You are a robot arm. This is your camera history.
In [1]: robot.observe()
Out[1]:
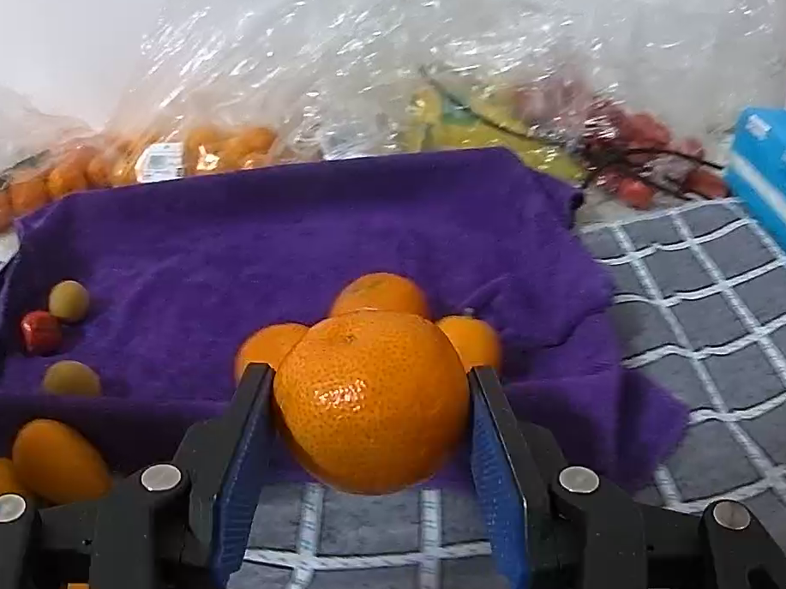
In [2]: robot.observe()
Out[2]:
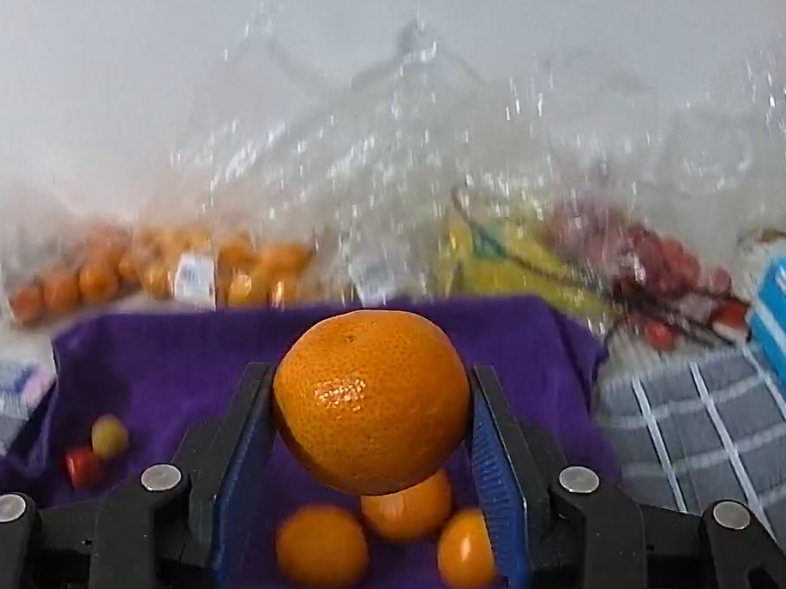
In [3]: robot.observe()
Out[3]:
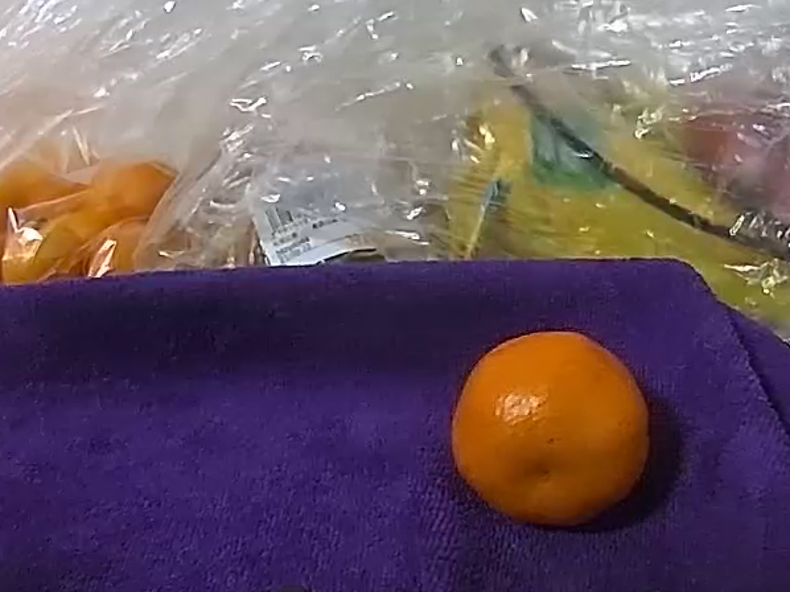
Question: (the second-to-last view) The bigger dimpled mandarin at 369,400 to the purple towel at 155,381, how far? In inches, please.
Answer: distance from the bigger dimpled mandarin at 369,400 to the purple towel at 155,381 is roughly 11.7 inches

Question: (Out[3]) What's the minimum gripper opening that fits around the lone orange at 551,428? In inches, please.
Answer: The estimated width of the lone orange at 551,428 is 1.7 inches.

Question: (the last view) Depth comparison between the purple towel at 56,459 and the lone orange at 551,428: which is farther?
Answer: Checking the purple towel at 56,459 against the lone orange at 551,428, the farther from the camera turns out to be the purple towel.

